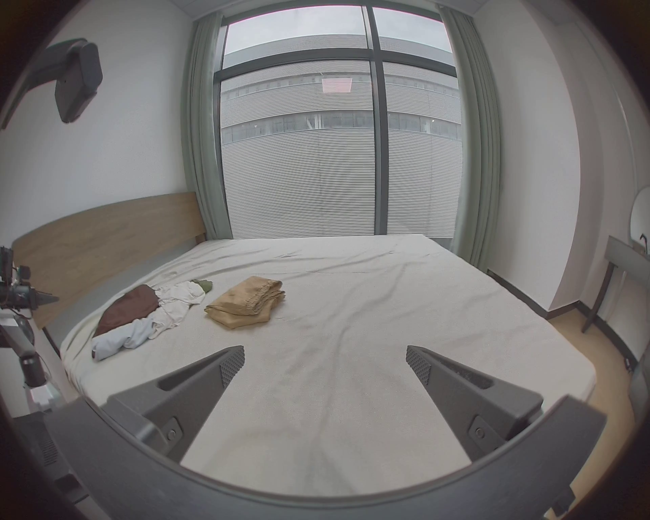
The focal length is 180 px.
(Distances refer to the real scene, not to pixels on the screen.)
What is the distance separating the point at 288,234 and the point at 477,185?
1.674 m

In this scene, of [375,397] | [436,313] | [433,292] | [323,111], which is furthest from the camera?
[323,111]

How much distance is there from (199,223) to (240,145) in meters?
0.789

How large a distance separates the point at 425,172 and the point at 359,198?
1.942ft

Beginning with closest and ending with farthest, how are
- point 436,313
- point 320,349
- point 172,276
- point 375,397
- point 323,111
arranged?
1. point 375,397
2. point 320,349
3. point 436,313
4. point 172,276
5. point 323,111

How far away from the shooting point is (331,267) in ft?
2.756

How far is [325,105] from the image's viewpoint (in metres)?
1.162

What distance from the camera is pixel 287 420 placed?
0.245 meters

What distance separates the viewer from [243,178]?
4.575 ft

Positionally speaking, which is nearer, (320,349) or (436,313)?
(320,349)

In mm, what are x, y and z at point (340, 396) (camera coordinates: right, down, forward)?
(31, 263, 288)

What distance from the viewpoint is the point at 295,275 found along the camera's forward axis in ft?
2.531

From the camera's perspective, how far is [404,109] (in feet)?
3.412

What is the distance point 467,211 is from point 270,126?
1.787 metres

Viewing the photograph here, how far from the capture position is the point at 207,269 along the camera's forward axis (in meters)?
0.871

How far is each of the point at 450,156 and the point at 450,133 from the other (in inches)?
8.02

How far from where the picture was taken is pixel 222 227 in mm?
1438

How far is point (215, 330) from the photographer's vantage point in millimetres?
465

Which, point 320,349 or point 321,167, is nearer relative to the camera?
point 320,349

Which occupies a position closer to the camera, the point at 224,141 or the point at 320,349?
the point at 320,349

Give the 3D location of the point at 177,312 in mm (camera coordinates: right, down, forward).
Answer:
(-518, 182, 496)

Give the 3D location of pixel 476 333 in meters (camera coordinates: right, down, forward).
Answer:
(0.432, 0.205, 0.376)

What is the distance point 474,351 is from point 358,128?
63.11 inches
